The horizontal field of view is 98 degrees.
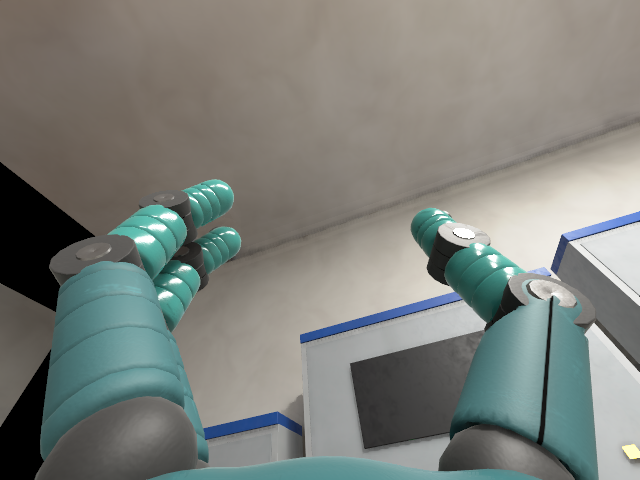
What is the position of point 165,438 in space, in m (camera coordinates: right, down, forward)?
(-0.021, 0.027, 0.038)

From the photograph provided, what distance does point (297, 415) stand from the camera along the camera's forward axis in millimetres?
1691

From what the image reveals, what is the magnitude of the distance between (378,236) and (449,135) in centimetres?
99.7

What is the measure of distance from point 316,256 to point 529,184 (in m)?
1.873

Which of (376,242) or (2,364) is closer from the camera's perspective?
(376,242)

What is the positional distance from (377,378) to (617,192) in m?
2.189

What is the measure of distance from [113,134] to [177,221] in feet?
8.291

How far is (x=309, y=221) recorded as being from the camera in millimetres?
2721

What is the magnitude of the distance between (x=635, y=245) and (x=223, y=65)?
2.397 meters

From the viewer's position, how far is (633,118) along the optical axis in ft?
7.550

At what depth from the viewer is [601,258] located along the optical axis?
4.101 ft

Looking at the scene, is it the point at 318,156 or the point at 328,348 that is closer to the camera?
the point at 328,348

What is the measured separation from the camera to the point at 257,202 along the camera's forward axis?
2520 millimetres

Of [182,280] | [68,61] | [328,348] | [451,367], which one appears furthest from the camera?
[68,61]

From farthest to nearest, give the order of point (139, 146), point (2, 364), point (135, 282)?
point (2, 364), point (139, 146), point (135, 282)

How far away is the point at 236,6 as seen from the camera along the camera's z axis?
5.279 feet

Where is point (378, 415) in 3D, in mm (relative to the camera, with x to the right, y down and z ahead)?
(237, 712, 1129)

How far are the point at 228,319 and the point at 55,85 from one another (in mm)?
2015

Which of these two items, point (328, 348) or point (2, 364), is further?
point (2, 364)

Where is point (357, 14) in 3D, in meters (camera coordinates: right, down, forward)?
(0.227, -1.365, 1.683)

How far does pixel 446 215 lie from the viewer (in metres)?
0.119

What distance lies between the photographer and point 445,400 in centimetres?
108.4

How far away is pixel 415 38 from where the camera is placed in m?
1.792
